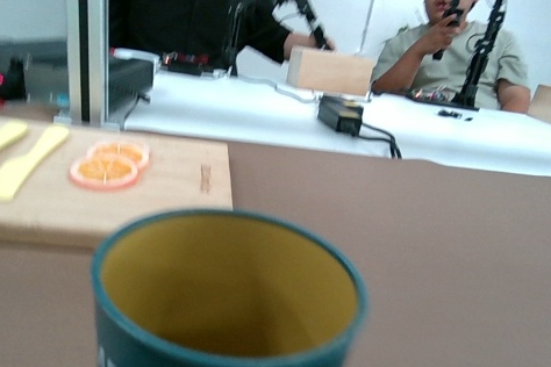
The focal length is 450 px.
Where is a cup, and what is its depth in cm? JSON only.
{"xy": [230, 311], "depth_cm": 17.7}
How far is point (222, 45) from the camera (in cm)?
145.1
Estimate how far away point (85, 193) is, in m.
0.351
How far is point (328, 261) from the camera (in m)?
0.151
